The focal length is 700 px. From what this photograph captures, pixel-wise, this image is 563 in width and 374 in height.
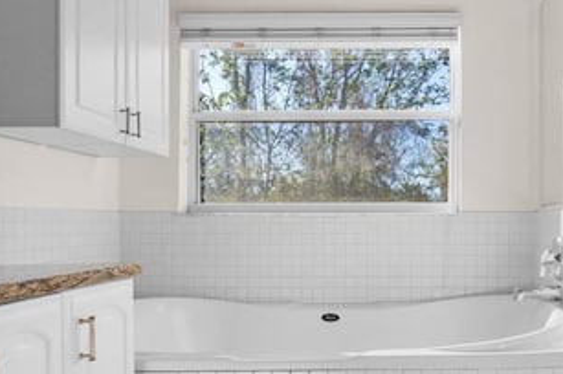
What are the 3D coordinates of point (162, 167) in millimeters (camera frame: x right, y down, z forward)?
(-526, -84, 3295)

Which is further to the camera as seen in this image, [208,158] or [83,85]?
[208,158]

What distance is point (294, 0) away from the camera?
10.5 feet

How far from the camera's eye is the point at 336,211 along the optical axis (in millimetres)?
3218

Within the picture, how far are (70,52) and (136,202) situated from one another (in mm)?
1302

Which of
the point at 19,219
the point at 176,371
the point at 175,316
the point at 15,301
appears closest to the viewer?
the point at 15,301

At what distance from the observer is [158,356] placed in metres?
1.95

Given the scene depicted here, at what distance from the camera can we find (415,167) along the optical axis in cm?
320

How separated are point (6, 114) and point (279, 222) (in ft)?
4.59

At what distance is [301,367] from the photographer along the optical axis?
1.87 metres

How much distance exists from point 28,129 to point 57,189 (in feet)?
2.19

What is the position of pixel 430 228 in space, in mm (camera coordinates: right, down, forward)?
(668, 185, 3085)

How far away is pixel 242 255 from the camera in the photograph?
3211 mm

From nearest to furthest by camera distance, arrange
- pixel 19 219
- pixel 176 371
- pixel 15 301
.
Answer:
1. pixel 15 301
2. pixel 176 371
3. pixel 19 219

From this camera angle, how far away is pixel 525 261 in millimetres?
3004

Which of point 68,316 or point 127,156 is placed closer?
point 68,316

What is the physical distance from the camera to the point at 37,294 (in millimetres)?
1396

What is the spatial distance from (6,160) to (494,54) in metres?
2.01

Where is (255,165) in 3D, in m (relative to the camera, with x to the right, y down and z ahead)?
(-0.11, -0.10, 3.33)

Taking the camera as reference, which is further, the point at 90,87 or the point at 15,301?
the point at 90,87

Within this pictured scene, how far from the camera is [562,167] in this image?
2519mm

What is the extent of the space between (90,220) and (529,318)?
1.82 m

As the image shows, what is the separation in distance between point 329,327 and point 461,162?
0.95 m
